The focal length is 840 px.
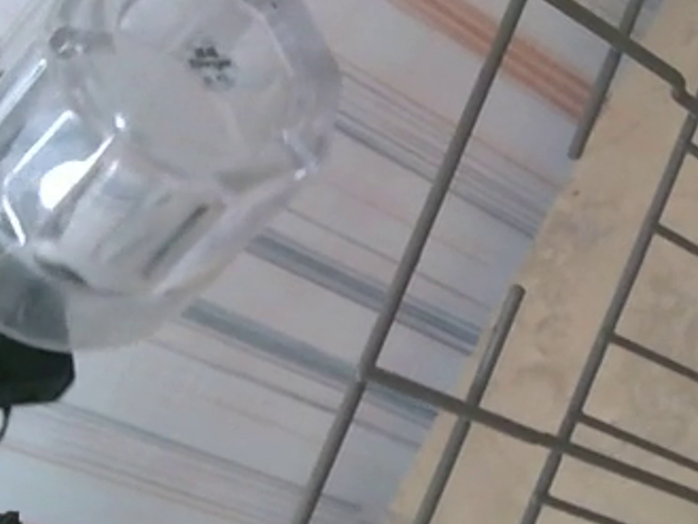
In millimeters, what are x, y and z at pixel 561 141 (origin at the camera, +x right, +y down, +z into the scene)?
(181, -103, 701)

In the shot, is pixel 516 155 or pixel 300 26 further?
pixel 516 155

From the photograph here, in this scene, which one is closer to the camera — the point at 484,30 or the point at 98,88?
the point at 98,88

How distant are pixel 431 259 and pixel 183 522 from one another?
0.994 ft

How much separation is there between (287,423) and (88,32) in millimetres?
569

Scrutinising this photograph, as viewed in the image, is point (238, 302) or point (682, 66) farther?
point (238, 302)

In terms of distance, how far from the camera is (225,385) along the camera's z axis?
684 mm

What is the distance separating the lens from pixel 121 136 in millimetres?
166

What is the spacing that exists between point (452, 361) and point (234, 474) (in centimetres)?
20.8

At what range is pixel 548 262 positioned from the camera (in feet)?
2.023

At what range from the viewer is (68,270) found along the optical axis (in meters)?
0.197

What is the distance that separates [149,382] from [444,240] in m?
0.263

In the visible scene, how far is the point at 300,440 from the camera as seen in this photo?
0.712m

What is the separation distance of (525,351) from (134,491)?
33.8 centimetres

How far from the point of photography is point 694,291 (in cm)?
46.7

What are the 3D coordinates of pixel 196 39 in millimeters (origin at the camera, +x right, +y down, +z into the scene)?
(-31, -46, 179)

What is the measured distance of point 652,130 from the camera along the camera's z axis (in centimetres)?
57.1

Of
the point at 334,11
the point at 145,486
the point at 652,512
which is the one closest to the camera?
the point at 652,512

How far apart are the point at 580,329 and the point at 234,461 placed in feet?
1.042

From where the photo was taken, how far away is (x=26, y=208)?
0.188 m

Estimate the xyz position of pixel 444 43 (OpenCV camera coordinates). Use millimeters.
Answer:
(76, -171, 655)

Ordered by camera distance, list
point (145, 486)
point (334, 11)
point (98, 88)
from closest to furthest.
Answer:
point (98, 88), point (334, 11), point (145, 486)

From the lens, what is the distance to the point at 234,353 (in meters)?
0.679
